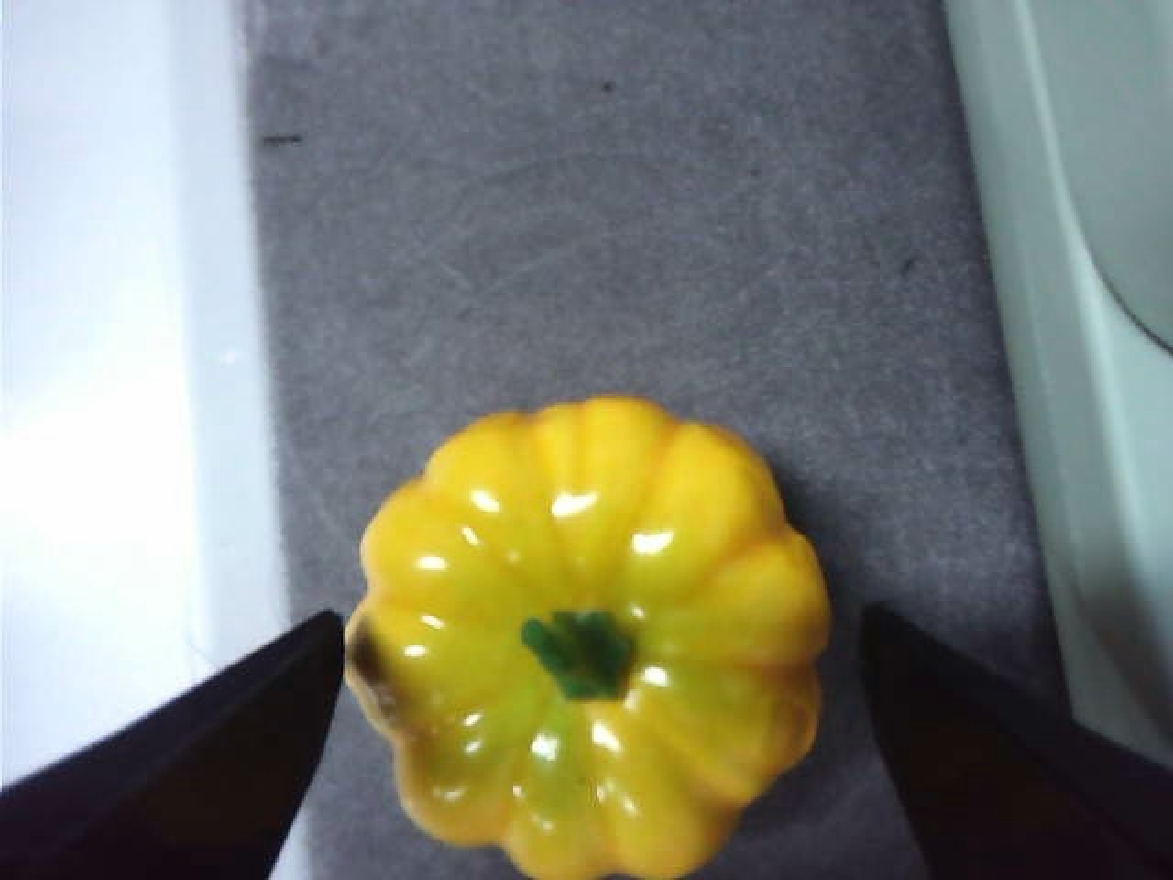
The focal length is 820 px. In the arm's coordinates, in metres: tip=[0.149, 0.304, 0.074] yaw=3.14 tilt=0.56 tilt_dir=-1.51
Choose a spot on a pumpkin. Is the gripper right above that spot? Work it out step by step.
Pumpkin: at (591, 633)
Spot straight below the gripper: (607, 635)
Error right in the image ≈ -0.002 m
Error up in the image ≈ 0.000 m
Image right, in the arm's axes = (cos(yaw), sin(yaw)) = (cos(3.14), sin(3.14)) = (-1.000, 0.002)
Image up, in the arm's axes = (-sin(yaw), cos(yaw)) = (-0.002, -1.000)
Move = error right · image right + error up · image up = -0.002 · (-1.000, 0.002) + 0.000 · (-0.002, -1.000) = (0.002, 0.000) m
Goal = tip + move = (0.149, 0.304) + (0.002, 0.000) = (0.151, 0.304) m
Distance to move = √(0.002² + 0.000²) = 0.002 m
Lined up (within 0.02 m)? 0.002 < 0.02, so yes
